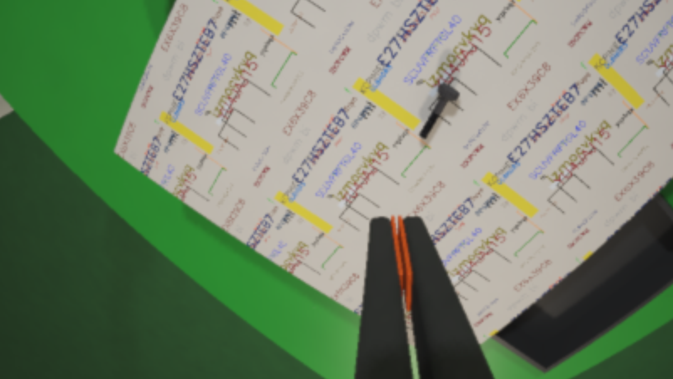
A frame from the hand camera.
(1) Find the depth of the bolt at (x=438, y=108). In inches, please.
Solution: 7.6 inches
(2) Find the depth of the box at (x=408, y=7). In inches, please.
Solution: 7.1 inches
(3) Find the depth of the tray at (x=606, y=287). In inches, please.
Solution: 12.3 inches
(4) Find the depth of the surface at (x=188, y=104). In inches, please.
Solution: 8.8 inches
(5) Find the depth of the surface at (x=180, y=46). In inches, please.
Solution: 8.2 inches
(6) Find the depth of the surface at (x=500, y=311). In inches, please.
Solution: 9.7 inches
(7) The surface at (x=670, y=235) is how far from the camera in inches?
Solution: 11.1 inches
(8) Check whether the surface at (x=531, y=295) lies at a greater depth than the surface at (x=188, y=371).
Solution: no
